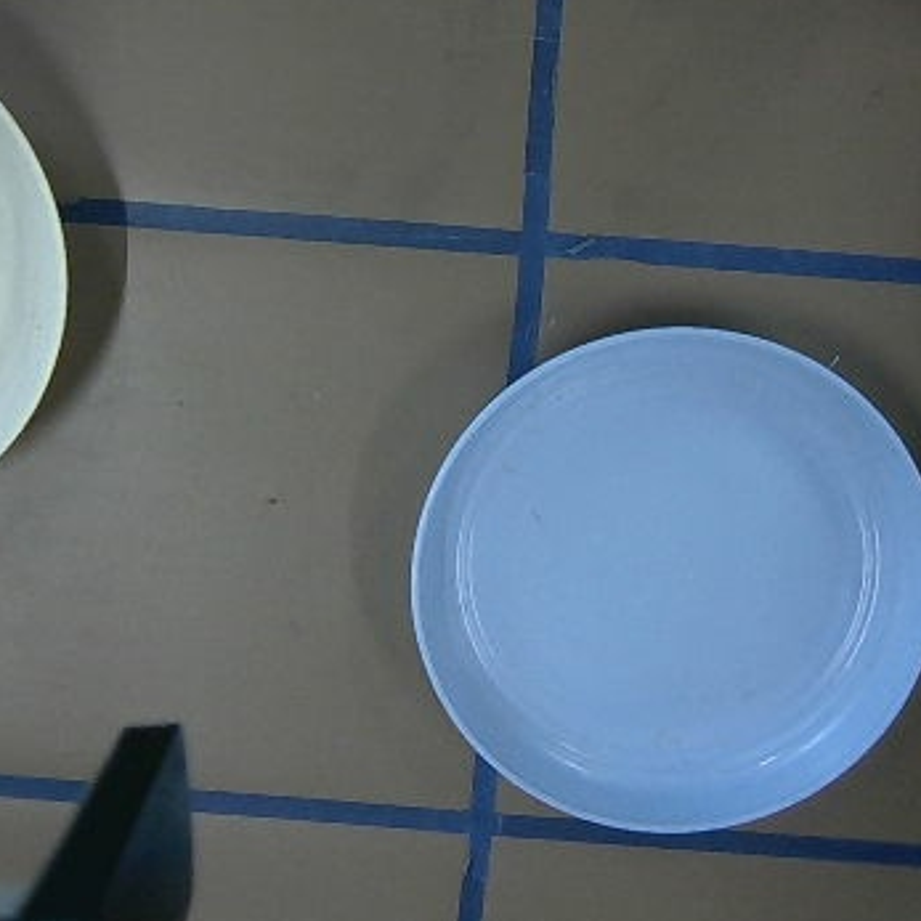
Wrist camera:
Input: By how much, and which way, is the blue plate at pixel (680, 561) off to the side of the gripper?
Output: Right: 7.2 centimeters
Input: If the gripper moves 20 centimeters in the direction it points, is it still short of the blue plate, or not? (yes/no)
Output: Yes
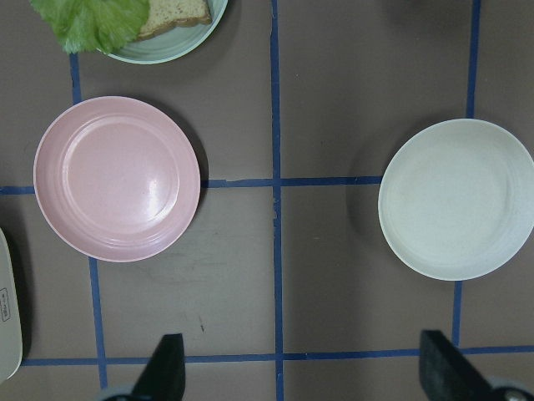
Input: By how much, and which way, is the pink plate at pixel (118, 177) off to the side of the gripper?
Output: Left: 20.5 centimeters
Input: If the gripper moves 50 centimeters in the direction it points, is it still short of the pink plate, or not? (yes/no)
Output: No
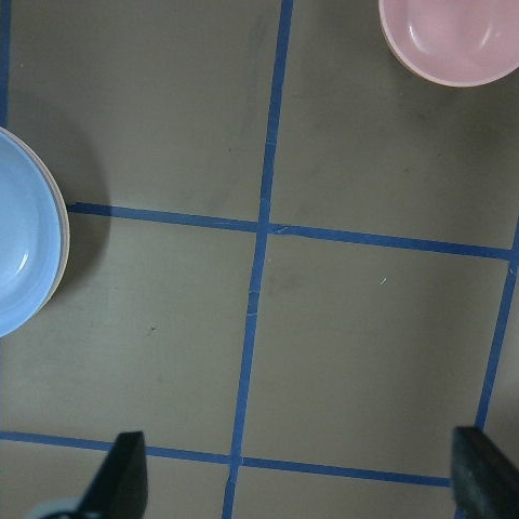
Input: By how much, and which way, is the pink plate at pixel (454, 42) off to the side of the gripper?
Output: Right: 15.4 centimeters
Input: If the gripper moves 18 centimeters in the direction it points, is it still short of the pink plate, or not? (yes/no)
Output: Yes
